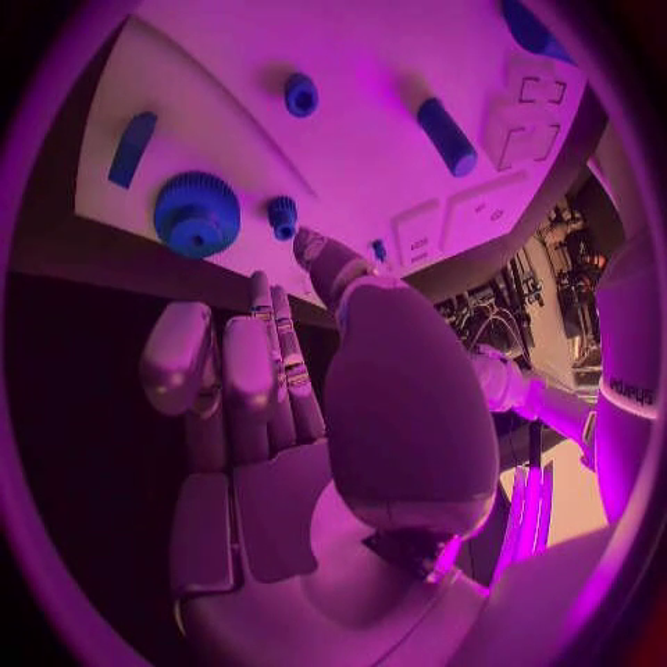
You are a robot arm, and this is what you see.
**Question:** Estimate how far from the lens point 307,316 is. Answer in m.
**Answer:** 0.397

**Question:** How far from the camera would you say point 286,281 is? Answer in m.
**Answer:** 0.236

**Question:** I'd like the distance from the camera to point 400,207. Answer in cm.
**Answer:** 16.2

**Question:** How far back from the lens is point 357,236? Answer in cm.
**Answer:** 19.3

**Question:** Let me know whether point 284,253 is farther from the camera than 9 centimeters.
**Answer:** Yes

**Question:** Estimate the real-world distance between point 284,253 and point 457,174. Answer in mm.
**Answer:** 161

